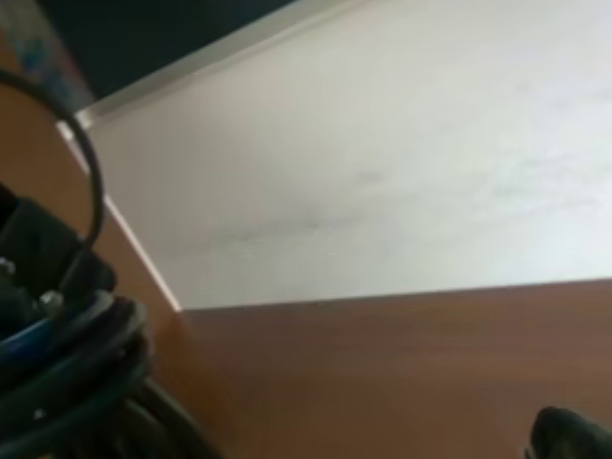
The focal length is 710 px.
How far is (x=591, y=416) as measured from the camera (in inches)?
25.68

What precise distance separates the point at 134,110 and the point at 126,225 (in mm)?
262

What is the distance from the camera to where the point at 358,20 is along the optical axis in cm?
75.9

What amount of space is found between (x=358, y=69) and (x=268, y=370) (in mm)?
411

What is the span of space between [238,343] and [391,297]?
0.803 feet

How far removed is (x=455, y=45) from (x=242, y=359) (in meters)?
0.526

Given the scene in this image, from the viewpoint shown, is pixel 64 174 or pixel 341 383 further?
pixel 64 174

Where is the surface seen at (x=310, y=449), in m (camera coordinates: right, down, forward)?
(0.001, 0.231, 0.780)

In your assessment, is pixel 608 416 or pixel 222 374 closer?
pixel 608 416

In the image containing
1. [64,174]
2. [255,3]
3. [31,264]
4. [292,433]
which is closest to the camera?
[31,264]

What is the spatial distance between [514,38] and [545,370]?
0.312m

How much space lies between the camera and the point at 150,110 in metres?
1.015

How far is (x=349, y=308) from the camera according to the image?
1.000m

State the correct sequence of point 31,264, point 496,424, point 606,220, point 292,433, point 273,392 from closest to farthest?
point 31,264
point 496,424
point 606,220
point 292,433
point 273,392

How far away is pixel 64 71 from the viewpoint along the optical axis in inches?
47.10

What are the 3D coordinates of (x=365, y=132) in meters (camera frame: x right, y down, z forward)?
(0.065, -0.112, 0.842)

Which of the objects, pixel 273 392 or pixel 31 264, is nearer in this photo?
pixel 31 264

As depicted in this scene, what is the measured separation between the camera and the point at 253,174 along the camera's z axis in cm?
97.9

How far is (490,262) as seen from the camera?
86.0 cm

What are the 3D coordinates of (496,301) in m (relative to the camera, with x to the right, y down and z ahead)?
(0.209, 0.080, 0.853)

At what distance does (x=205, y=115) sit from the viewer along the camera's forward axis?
37.90 inches

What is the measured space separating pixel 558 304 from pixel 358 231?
250mm

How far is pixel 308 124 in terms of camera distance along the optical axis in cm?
87.6
